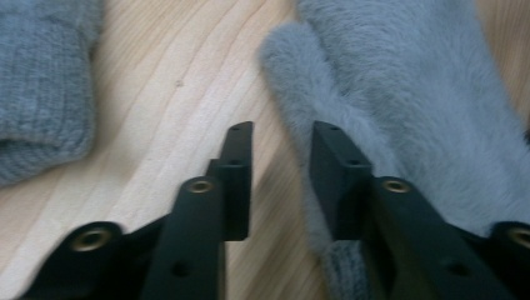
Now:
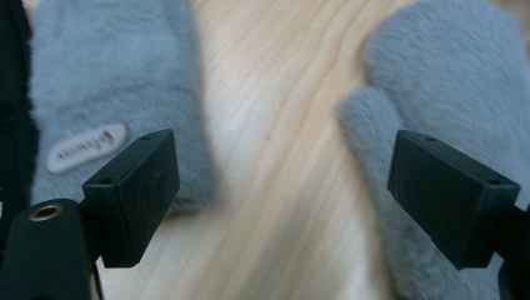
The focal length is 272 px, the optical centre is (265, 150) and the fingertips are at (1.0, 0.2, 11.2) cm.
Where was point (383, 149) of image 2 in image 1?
[299, 86]
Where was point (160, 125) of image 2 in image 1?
[8, 55]
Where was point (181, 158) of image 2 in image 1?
[30, 92]
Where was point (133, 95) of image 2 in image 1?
out of view
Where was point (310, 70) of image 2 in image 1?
[234, 11]
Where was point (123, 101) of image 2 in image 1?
out of view
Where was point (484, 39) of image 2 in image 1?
out of view
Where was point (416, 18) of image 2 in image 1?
out of view
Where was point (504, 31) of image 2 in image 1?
out of view
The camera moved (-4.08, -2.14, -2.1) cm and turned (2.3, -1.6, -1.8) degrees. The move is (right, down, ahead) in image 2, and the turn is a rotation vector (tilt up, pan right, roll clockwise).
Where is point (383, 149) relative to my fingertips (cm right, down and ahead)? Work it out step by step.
In image 1: (299, 86)
Lens distortion: small
Corrected for the turn = (299, 86) rotated by (-2.3, 1.6, 1.8) degrees = (308, 98)
Disparity in x = 308 − 383 = -75 px
Pixels from centre = 308 − 265 = 43 px
Depth = (focal length × move right − pixels from centre × move ahead) ÷ disparity = (272 × (-4.08) − 43 × (-2.1)) ÷ (-75) = (-1109.76 − (-90.3)) ÷ (-75) = -1019.46 ÷ (-75) = 13.6 cm
Right of the camera = (x − centre x) × depth ÷ focal length = (383 − 265) × 13.6 ÷ 272 = 5.9 cm
Down from the camera = (y − centre y) × depth ÷ focal length = (149 − 150) × 13.6 ÷ 272 = 0.0 cm
Offset = (right, down, depth) − fingertips = (5.9, 0.0, 13.6) − (1.0, 0.2, 11.2) = (4.9, -0.2, 2.4) cm
Between the fingers? no
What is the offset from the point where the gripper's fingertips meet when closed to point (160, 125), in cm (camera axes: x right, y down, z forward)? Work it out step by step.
In image 1: (8, 55)
Lens distortion: small
Corrected for the turn = (8, 55) rotated by (-2.3, 1.6, 1.8) degrees = (28, 62)
Disparity in x = 28 − 160 = -132 px
Pixels from centre = 28 − 265 = -237 px
Depth = (focal length × move right − pixels from centre × move ahead) ÷ disparity = (272 × (-4.08) − (-237) × (-2.1)) ÷ (-132) = (-1109.76 − 497.7) ÷ (-132) = -1607.46 ÷ (-132) = 12.2 cm
Right of the camera = (x − centre x) × depth ÷ focal length = (160 − 265) × 12.2 ÷ 272 = -4.7 cm
Down from the camera = (y − centre y) × depth ÷ focal length = (125 − 150) × 12.2 ÷ 272 = -1.1 cm
Offset = (right, down, depth) − fingertips = (-4.7, -1.1, 12.2) − (1.0, 0.2, 11.2) = (-5.7, -1.3, 1.0) cm
Between the fingers? no
